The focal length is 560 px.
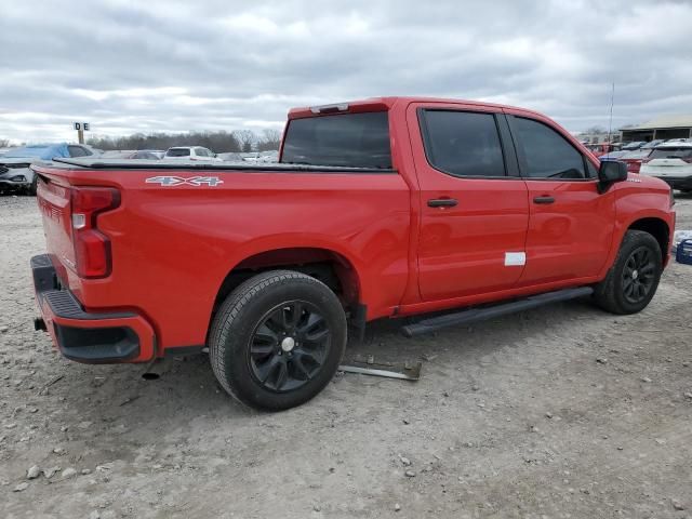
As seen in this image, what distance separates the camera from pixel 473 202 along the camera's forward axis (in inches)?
151

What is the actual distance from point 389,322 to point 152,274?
1704mm

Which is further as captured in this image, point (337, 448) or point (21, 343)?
point (21, 343)

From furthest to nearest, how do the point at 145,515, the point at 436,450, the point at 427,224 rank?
the point at 427,224, the point at 436,450, the point at 145,515

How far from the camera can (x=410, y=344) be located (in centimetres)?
450

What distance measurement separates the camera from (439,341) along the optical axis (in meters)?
4.57

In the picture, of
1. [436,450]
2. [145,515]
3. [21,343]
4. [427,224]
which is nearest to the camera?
[145,515]

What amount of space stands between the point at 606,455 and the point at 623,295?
2.62 metres

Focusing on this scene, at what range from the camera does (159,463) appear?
285 cm

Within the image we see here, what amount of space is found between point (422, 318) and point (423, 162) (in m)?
1.09

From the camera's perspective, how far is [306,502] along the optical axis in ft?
8.39

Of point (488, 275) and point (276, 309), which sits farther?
point (488, 275)

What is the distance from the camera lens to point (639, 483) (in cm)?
270

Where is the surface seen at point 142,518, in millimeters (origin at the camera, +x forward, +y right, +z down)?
(2436, -881, 1120)

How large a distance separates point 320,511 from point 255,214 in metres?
1.50

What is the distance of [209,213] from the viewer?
113 inches

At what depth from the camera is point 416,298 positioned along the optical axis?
380cm

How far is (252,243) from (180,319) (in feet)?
1.79

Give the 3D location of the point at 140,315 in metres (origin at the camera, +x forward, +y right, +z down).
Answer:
(2.84, -1.04, 0.28)

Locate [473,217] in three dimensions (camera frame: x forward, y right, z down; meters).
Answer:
(3.84, 0.87, -0.28)

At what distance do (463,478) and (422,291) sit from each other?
134 cm

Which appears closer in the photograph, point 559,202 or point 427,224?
point 427,224

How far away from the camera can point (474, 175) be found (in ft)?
12.9
